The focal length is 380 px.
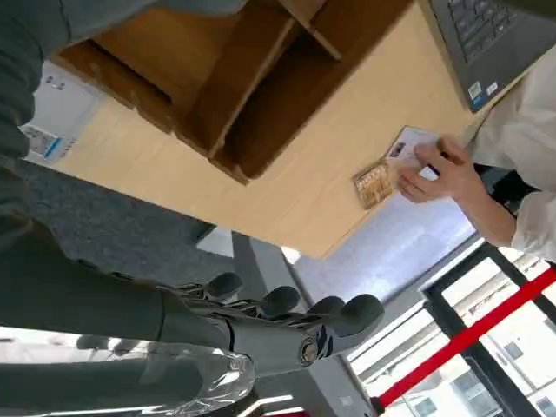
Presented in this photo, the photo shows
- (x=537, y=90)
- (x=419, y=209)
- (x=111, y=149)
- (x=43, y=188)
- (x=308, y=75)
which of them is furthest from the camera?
(x=419, y=209)

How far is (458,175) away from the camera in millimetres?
552

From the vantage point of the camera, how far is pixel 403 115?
0.490m

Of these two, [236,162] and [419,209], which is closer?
[236,162]

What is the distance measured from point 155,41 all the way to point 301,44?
0.317 feet

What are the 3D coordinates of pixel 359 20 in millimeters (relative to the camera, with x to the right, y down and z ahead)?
(49, -114, 227)

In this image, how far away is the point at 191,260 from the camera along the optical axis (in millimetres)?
1728

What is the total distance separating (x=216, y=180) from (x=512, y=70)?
42.3cm

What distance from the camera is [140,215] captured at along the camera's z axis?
4.630ft

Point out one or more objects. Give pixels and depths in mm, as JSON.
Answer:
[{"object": "tan block", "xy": [373, 182], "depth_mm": 561}]

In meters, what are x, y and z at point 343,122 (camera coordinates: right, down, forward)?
(0.079, -0.103, 0.452)

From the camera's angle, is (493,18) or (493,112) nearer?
(493,18)

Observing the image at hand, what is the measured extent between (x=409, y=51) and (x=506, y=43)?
0.467 ft

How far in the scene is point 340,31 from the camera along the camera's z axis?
23.6 centimetres

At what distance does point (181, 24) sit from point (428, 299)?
3.463 metres

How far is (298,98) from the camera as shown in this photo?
0.796 feet

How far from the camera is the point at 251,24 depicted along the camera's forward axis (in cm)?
23.8

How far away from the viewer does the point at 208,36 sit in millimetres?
252
